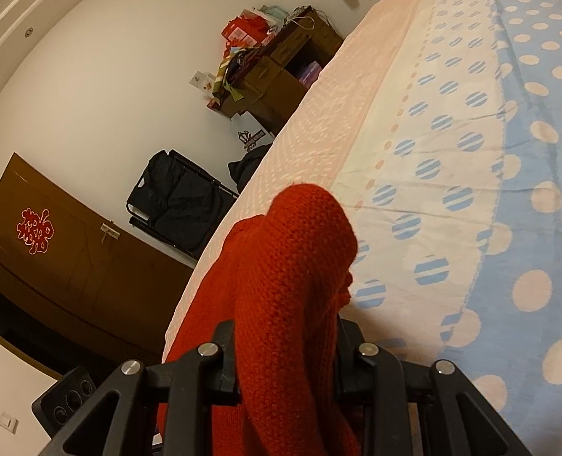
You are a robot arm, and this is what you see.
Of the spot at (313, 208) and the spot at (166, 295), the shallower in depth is the spot at (313, 208).
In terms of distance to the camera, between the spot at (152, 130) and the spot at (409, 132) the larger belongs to the spot at (152, 130).
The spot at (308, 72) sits 1.69 meters from the camera.
